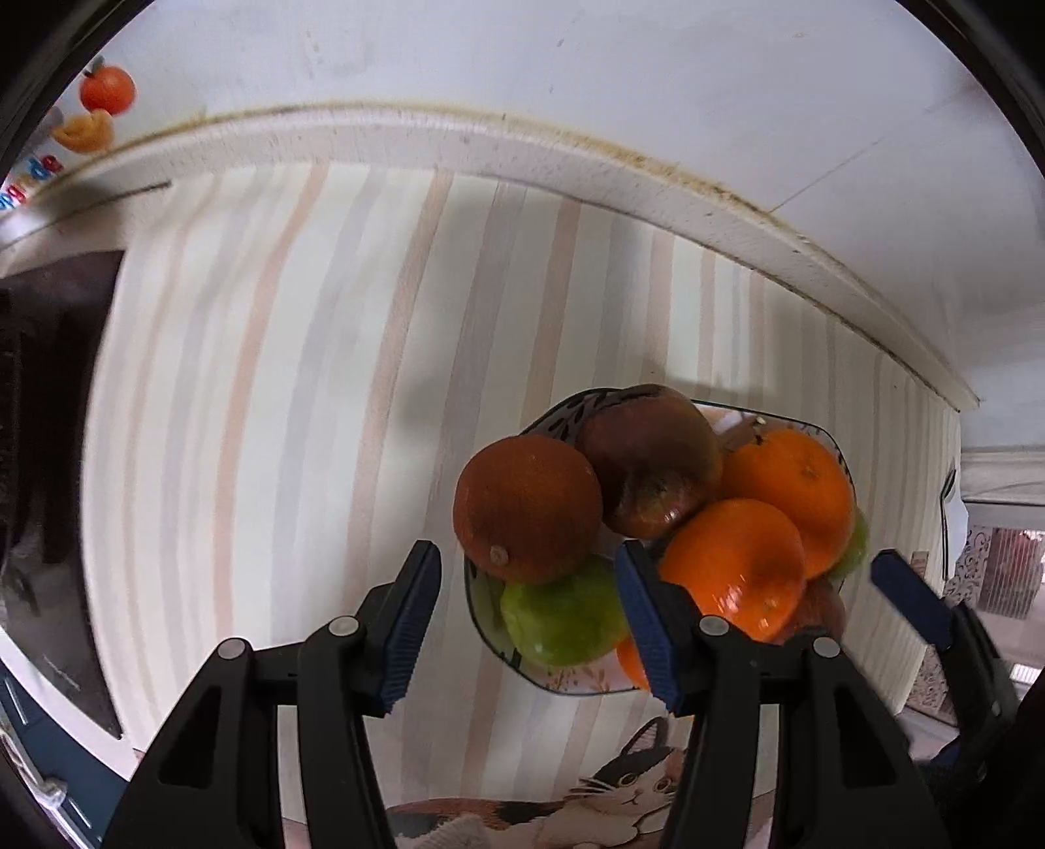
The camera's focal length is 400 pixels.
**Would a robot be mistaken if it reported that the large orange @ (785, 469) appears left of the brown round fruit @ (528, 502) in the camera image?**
Yes

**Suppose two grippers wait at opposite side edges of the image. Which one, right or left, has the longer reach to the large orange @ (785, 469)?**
Left

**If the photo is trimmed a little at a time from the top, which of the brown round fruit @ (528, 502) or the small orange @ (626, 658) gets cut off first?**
The brown round fruit

